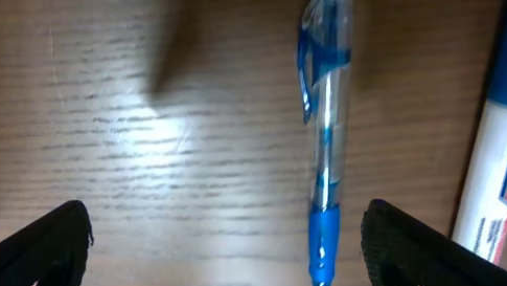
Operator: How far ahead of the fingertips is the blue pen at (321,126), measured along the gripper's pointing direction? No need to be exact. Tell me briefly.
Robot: That'd be 32 millimeters.
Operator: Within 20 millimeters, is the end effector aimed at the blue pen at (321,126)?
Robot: no
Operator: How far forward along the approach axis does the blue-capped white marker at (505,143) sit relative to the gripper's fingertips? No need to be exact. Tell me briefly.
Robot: Close to 22 millimeters.
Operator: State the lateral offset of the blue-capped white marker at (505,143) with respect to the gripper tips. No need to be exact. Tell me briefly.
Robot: My estimate is 90 millimeters to the right.
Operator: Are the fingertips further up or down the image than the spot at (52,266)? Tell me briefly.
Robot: The fingertips are further up in the image.
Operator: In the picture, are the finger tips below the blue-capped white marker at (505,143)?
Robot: Yes.
